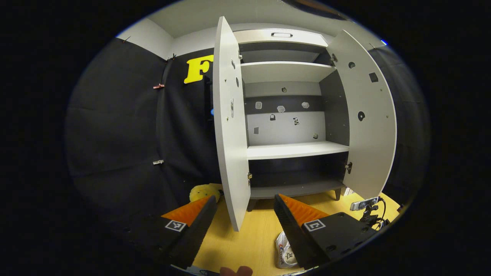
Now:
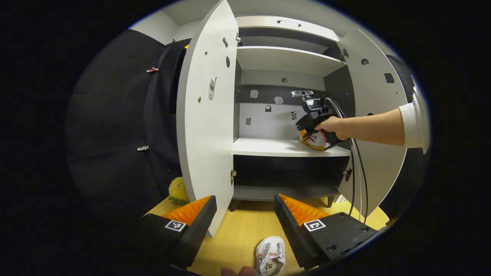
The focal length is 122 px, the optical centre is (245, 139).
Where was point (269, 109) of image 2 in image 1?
[273, 117]
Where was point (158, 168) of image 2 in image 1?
[174, 179]
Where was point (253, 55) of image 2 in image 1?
[254, 70]
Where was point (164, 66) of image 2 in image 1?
[169, 82]
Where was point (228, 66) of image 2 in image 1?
[237, 85]
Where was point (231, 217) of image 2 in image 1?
[249, 216]
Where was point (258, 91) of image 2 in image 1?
[262, 102]
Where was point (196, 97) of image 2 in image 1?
[226, 118]
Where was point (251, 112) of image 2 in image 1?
[258, 122]
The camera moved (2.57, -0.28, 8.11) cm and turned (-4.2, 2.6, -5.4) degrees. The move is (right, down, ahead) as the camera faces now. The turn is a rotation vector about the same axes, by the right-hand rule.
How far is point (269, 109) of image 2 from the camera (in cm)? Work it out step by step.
In image 1: (273, 117)
Lens distortion: too large to triangulate
Estimated depth ≈ 62.5 cm
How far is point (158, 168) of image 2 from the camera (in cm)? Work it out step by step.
In image 1: (174, 179)
Lens distortion: too large to triangulate
Estimated depth ≈ 82.1 cm
